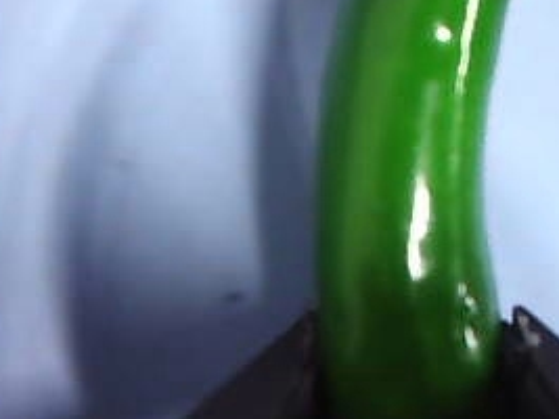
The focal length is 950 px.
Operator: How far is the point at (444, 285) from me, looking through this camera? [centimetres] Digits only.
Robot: 11.2
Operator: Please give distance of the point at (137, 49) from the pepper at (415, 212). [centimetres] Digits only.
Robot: 5.1
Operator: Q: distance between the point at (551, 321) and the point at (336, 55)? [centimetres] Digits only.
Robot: 7.1
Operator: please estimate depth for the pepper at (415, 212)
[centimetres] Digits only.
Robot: 11.3
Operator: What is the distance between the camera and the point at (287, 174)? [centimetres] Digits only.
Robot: 14.6
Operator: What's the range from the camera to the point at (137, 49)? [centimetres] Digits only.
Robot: 14.0
